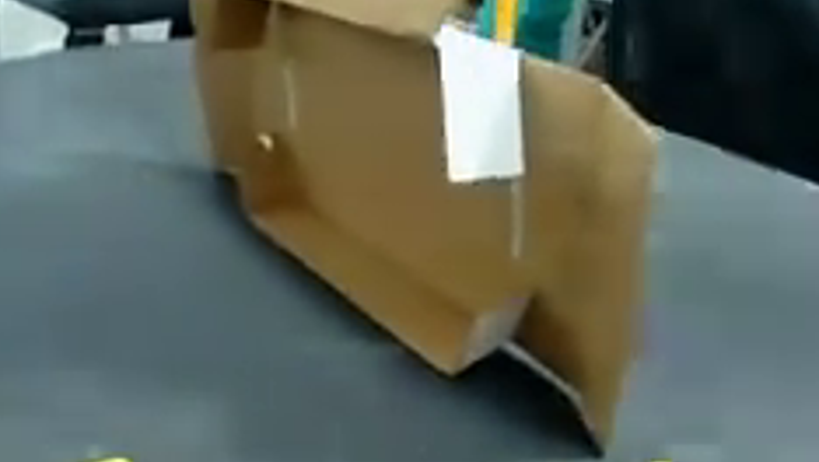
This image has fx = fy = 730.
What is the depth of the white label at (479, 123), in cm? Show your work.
Actual size ≈ 5.1 cm
Opposite edges: (479, 36), (479, 180)
Size in the image = 180 - 36 = 144 px
Distance = focal length × actual size / size in the image = 730 × 5.1 / 144 = 25.9 cm
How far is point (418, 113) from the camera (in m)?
0.339
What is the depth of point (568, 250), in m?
0.275
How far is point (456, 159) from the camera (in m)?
0.251
